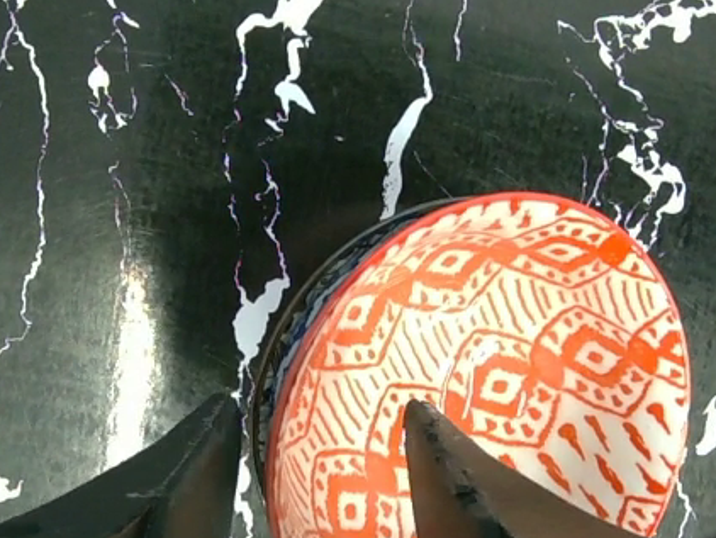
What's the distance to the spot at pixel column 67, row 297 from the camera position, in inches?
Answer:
7.8
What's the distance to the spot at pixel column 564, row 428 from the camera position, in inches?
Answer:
7.8
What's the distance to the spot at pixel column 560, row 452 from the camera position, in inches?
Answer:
7.8
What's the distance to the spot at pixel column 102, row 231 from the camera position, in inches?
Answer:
7.8
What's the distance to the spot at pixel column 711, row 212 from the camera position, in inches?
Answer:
9.5
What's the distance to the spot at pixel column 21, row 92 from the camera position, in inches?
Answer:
7.5
